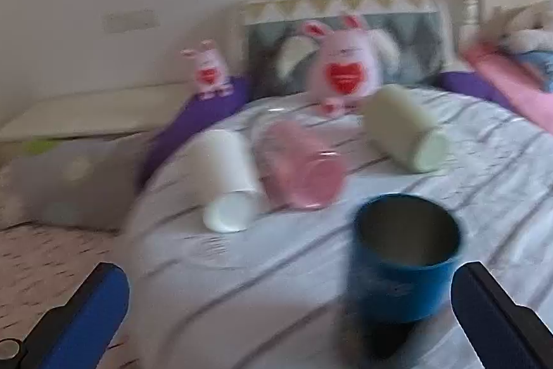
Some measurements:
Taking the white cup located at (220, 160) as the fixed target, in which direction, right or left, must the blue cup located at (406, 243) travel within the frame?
Left
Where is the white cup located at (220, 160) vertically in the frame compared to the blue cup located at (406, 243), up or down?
Up
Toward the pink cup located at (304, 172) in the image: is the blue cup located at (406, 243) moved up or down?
Up
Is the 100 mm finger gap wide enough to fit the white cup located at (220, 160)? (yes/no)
Yes
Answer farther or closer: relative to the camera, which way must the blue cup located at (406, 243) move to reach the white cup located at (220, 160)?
Farther
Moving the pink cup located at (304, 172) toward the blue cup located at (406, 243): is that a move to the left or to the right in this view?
Right
